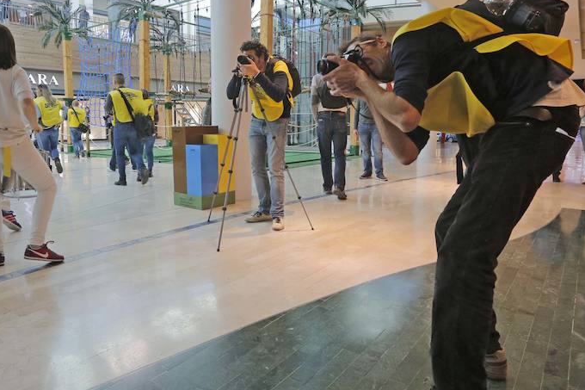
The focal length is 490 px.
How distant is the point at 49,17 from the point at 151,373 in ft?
70.9

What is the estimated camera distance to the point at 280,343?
2.13 metres

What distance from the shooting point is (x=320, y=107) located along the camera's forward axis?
6297 millimetres

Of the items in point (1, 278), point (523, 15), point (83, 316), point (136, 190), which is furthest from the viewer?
point (136, 190)

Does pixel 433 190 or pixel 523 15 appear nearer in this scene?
pixel 523 15

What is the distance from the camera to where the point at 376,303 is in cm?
261

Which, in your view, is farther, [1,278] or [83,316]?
[1,278]

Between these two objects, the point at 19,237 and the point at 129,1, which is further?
the point at 129,1

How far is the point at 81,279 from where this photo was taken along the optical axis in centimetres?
289

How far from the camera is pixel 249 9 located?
5443 mm

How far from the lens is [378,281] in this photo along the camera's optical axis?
298 cm

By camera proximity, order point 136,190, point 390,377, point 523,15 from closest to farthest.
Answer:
point 523,15 < point 390,377 < point 136,190

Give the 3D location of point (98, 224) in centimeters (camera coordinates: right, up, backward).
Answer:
(-178, -27, -438)

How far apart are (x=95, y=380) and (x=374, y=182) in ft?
19.8

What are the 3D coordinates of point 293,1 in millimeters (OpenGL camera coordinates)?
(22, 5969, -15091)

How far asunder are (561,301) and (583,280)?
50cm

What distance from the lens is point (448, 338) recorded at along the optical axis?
1471 millimetres

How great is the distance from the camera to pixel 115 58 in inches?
787

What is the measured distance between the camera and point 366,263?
11.0 feet

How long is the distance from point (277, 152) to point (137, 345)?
2.62m

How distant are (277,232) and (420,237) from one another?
118cm

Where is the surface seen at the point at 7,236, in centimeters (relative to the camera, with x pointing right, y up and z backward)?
(-238, -35, -393)

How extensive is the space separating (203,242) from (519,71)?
9.25 ft
